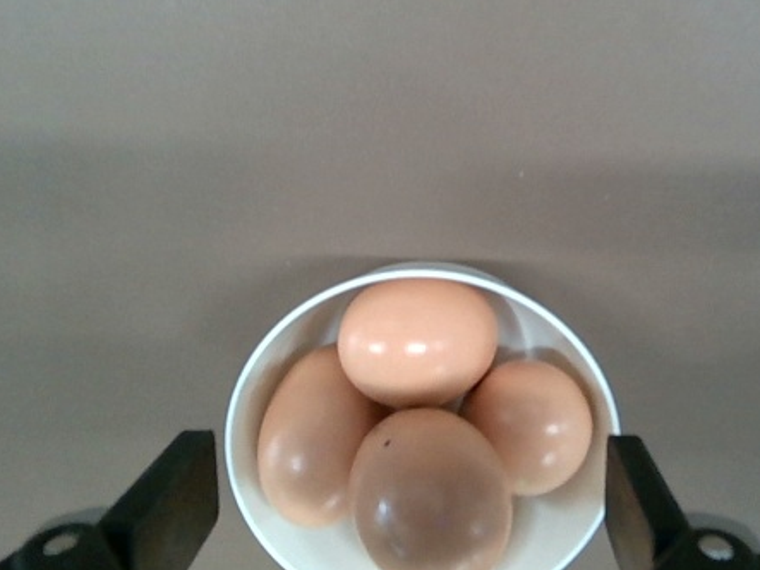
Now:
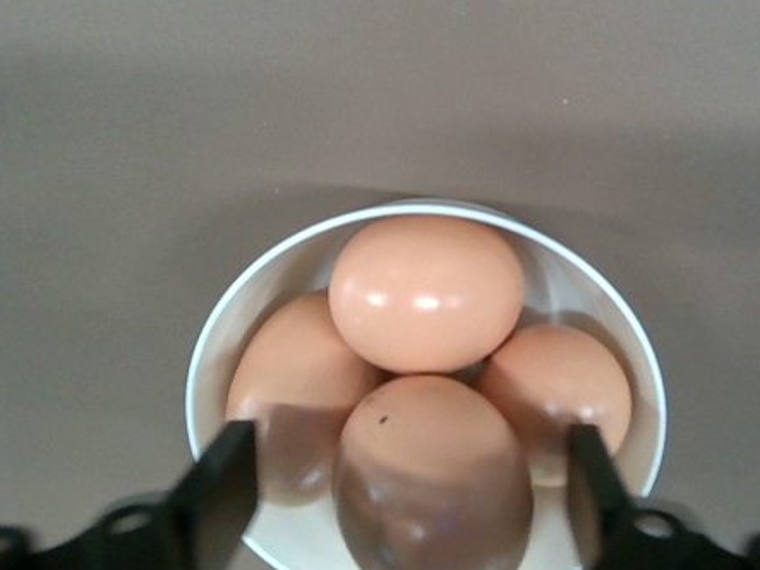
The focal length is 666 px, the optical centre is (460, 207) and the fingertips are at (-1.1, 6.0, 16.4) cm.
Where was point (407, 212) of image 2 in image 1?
[398, 276]
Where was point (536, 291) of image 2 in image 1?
[511, 333]
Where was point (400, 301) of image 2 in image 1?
[395, 348]
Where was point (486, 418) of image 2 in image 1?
[470, 438]
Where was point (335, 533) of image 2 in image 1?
[353, 543]
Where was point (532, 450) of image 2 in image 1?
[510, 463]
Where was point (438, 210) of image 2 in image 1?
[424, 273]
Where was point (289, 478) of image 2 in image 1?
[313, 501]
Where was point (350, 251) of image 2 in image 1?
[353, 311]
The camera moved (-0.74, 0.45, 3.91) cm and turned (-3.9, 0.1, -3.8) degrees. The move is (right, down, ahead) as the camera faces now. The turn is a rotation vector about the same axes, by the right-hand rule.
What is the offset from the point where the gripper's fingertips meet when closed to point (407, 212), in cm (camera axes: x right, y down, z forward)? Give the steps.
In image 1: (398, 276)
Lens distortion: small
Without the rotation = (398, 276) rotated by (3.9, -0.1, 3.8) degrees = (394, 226)
Shift in y = 226 − 212 = 14 px
Pixels from centre = 226 − 207 = 19 px
Depth = (focal length × move down − pixels from centre × move ahead) ÷ shift = (666 × 0.45 − 19 × 3.91) ÷ 14 = (299.7 − 74.29) ÷ 14 = 225.41 ÷ 14 = 16.1 cm
Right of the camera = (x − centre x) × depth ÷ focal length = (407 − 460) × 16.1 ÷ 666 = -1.3 cm
Down from the camera = (y − centre y) × depth ÷ focal length = (212 − 207) × 16.1 ÷ 666 = 0.1 cm
From the fingertips = (right, down, depth) − fingertips = (-1.3, 0.1, 16.1) − (-1.1, 6.0, 16.4) = (-0.2, -5.9, -0.3) cm
Between the fingers? no
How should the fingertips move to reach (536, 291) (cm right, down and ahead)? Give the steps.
In image 1: (511, 333)
Lens distortion: small
Without the rotation = (511, 333) rotated by (3.9, -0.1, 3.8) degrees = (502, 290)
Shift in x = 502 − 536 = -34 px
Pixels from centre = 502 − 460 = 42 px
Depth = (focal length × move right − pixels from centre × move ahead) ÷ shift = (666 × (-0.74) − 42 × 3.91) ÷ (-34) = (-492.84 − 164.22) ÷ (-34) = -657.06 ÷ (-34) = 19.3 cm
Right of the camera = (x − centre x) × depth ÷ focal length = (536 − 460) × 19.3 ÷ 666 = 2.2 cm
Down from the camera = (y − centre y) × depth ÷ focal length = (291 − 207) × 19.3 ÷ 666 = 2.4 cm
From the fingertips = (right, down, depth) − fingertips = (2.2, 2.4, 19.3) − (-1.1, 6.0, 16.4) = (3.3, -3.6, 2.9) cm
Between the fingers? no
